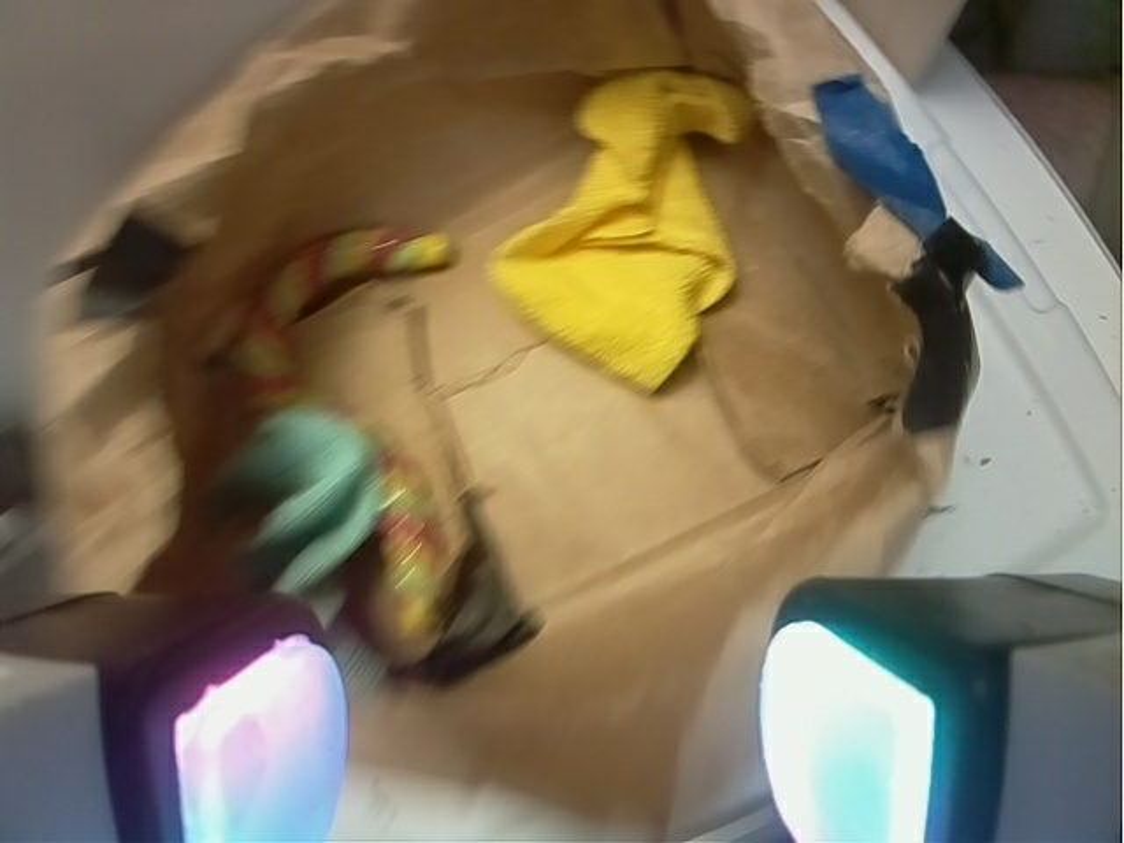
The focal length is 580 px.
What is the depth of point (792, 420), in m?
0.21
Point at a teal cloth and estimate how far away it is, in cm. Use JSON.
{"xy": [308, 483], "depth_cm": 19.9}
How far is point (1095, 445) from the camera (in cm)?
19.5
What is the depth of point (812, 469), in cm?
20.8
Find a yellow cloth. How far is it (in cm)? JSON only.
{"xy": [633, 236], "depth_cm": 21.8}
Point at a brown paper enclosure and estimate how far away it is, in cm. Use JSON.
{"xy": [580, 527], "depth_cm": 21.9}
